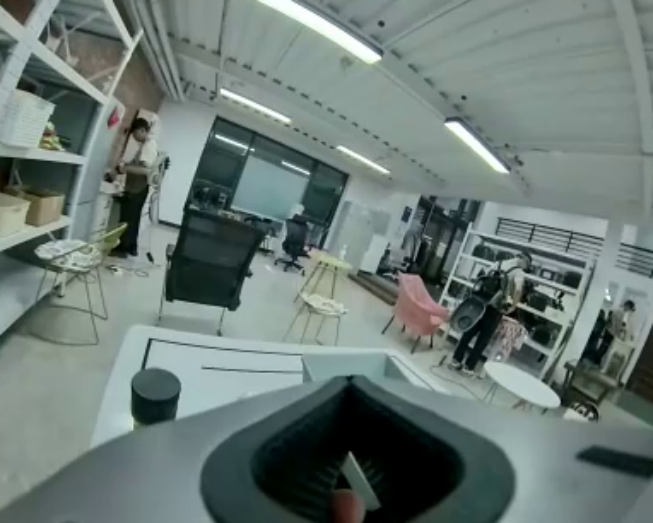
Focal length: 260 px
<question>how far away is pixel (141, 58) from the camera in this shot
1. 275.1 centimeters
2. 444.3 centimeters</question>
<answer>1.</answer>
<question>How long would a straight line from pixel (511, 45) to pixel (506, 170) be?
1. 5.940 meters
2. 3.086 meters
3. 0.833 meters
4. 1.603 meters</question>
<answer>4.</answer>
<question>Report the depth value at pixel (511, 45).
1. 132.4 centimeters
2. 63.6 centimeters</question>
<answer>1.</answer>
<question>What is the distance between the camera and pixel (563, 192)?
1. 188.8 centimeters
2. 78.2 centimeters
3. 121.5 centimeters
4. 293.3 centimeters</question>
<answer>4.</answer>
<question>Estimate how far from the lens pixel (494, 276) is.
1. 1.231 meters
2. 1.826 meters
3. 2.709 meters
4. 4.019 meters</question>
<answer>3.</answer>
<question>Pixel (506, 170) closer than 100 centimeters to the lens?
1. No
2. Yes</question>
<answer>1.</answer>
